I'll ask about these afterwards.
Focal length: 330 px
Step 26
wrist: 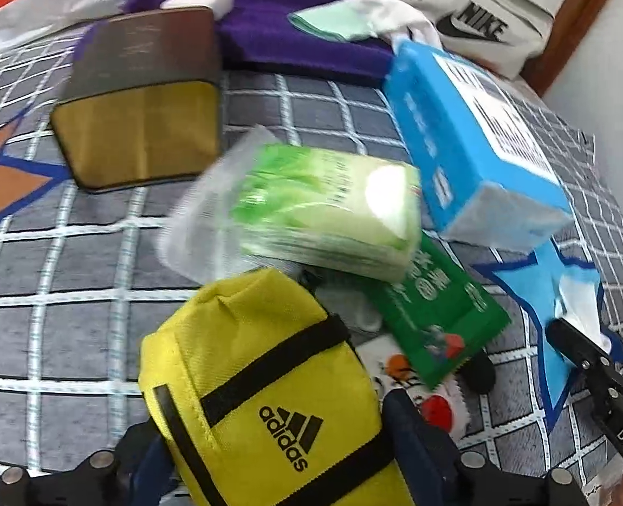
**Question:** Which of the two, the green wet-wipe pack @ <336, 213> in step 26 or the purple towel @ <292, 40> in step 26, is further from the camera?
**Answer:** The purple towel, I'd say.

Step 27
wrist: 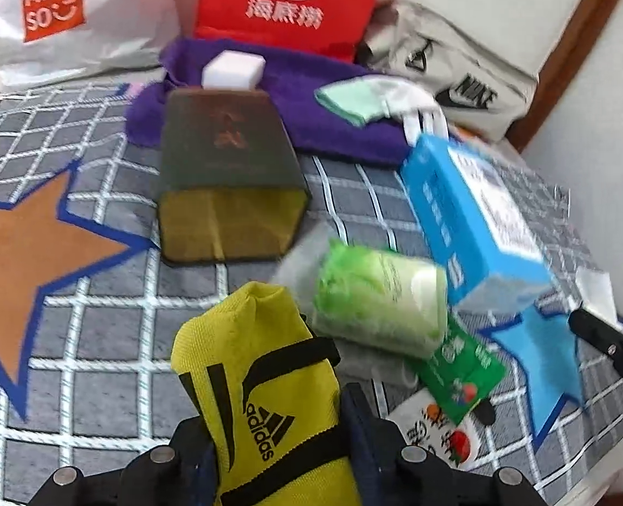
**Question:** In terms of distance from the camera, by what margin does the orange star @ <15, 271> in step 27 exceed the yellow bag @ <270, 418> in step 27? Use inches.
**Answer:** 2 inches more distance.

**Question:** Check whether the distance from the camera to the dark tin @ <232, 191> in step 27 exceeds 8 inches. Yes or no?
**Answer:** No

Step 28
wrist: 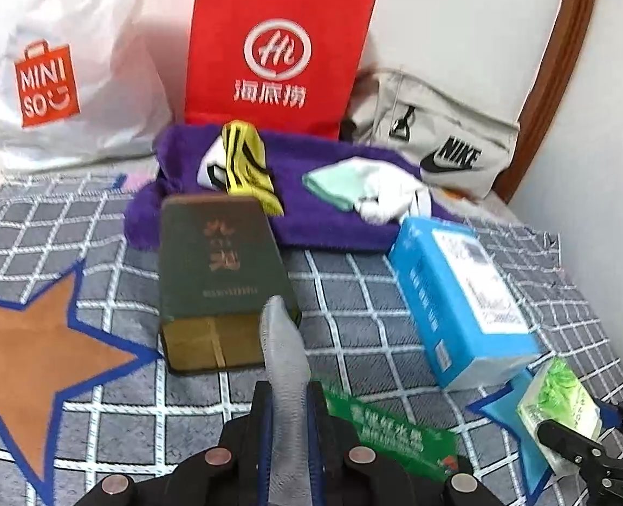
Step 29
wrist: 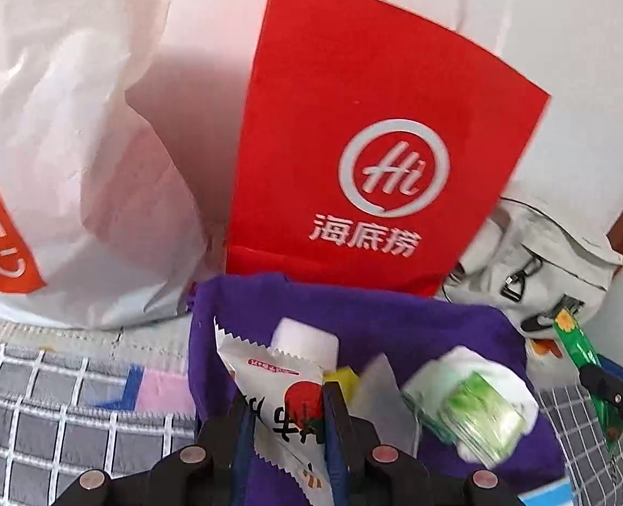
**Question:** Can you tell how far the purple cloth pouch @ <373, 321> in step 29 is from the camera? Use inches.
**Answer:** Roughly 12 inches.

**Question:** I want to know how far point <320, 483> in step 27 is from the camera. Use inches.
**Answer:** The depth is 3 inches.

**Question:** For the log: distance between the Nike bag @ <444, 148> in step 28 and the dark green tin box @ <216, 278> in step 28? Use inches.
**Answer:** Approximately 18 inches.

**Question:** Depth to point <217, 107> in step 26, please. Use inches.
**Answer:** Roughly 5 inches.

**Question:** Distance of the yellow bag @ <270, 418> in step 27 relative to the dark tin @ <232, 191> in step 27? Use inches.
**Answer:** roughly 4 inches

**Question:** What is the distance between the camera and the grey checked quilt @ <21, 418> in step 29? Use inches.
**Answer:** About 6 inches from the camera.

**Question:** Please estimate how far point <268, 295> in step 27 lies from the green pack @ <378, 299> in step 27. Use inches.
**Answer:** 3 inches or so.

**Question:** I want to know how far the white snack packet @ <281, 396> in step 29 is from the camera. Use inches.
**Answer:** Somewhere near 4 inches.

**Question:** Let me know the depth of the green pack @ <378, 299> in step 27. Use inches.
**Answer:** Roughly 7 inches from the viewpoint.

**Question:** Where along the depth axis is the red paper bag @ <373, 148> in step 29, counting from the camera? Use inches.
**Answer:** About 9 inches from the camera.

